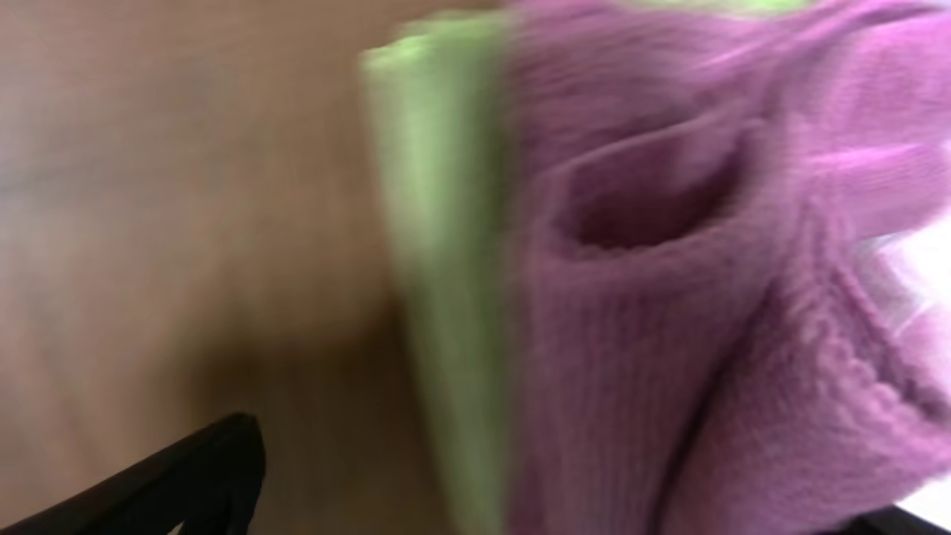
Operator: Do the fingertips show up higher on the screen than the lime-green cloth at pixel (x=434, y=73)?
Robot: No.
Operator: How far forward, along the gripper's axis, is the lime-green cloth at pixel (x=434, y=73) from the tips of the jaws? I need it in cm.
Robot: Around 5.0 cm forward.
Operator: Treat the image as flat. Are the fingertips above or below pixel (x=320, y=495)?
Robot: In the image, the fingertips are above pixel (x=320, y=495).
